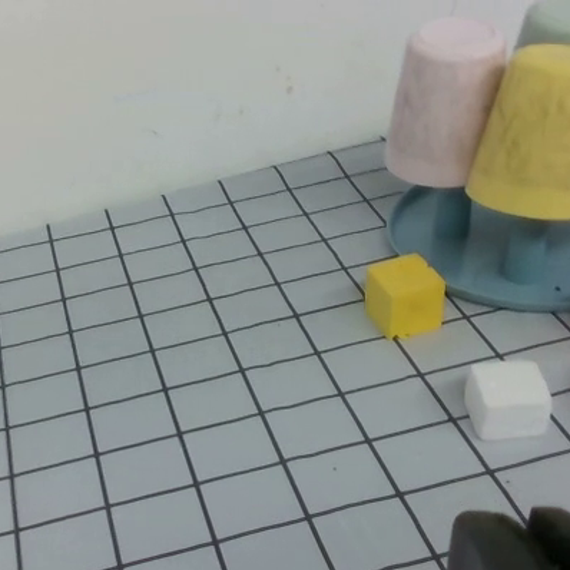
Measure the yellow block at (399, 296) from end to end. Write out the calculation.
Real size: about 5.0 cm
Endpoints: (366, 303), (445, 288)
Size in pixels = sqrt((445 - 366)^2 + (303 - 288)^2) = 80 px
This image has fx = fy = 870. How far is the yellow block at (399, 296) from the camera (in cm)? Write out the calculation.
Depth = focal length * real size / size in pixels = 870 * 5.0 / 80 = 54.4 cm
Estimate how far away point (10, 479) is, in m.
0.487
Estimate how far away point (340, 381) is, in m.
0.518
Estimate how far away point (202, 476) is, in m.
0.471
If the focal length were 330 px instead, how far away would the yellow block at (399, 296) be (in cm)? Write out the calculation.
Depth = focal length * real size / size in pixels = 330 * 5.0 / 80 = 20.6 cm
